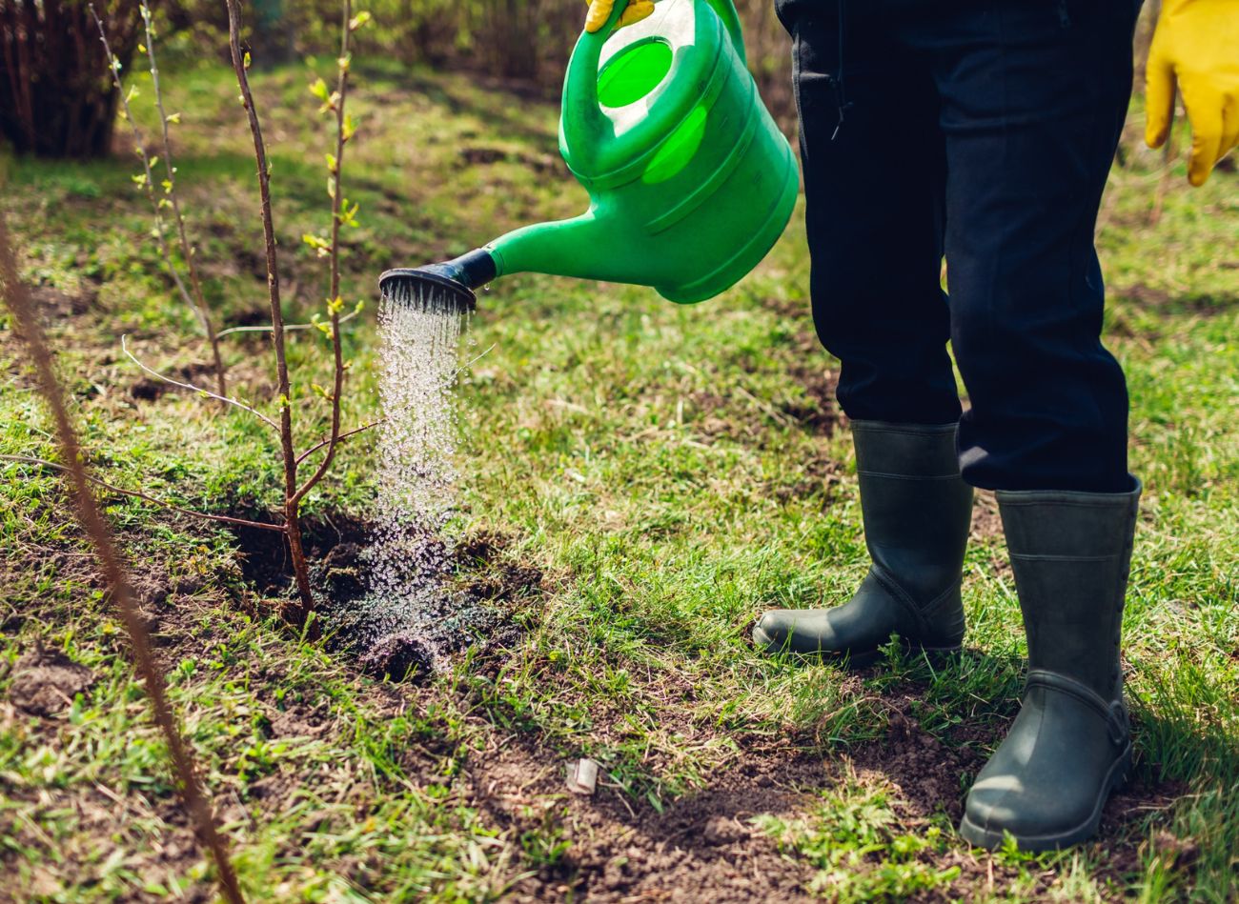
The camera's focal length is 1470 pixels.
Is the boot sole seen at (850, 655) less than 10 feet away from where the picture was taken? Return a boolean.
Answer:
true
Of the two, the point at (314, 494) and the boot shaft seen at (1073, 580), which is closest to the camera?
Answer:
the boot shaft seen at (1073, 580)
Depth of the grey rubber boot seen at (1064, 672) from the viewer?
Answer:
5.4 feet
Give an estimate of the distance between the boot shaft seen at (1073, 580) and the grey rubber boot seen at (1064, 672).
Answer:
0.4 feet
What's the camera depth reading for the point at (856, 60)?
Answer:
5.7 feet
